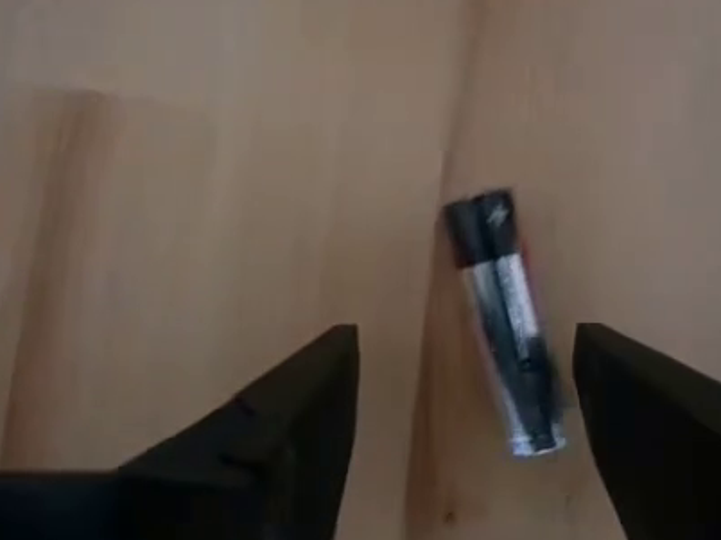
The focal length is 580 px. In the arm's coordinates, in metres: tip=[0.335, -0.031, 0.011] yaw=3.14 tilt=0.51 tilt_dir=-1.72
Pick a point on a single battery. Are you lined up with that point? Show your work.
Single battery: pixel (508, 320)
Going straight down, the gripper lands at: (452, 349)
Error right in the picture ≈ 0.011 m
Error up in the picture ≈ 0.006 m
Picture right, in the arm's axes = (cos(yaw), sin(yaw)) = (cos(3.14), sin(3.14)) = (-1.000, 0.002)
Picture up, in the arm's axes = (-sin(yaw), cos(yaw)) = (-0.002, -1.000)
Move = error right × picture right + error up × picture up = 0.011 × (-1.000, 0.002) + 0.006 × (-0.002, -1.000) = (-0.011, -0.006) m
Goal = tip + move = (0.335, -0.031) + (-0.011, -0.006) = (0.324, -0.037) m
Distance to move = √((-0.011)² + (-0.006)²) = 0.013 m
Lined up (within 0.02 m)? 0.013 < 0.02, so yes
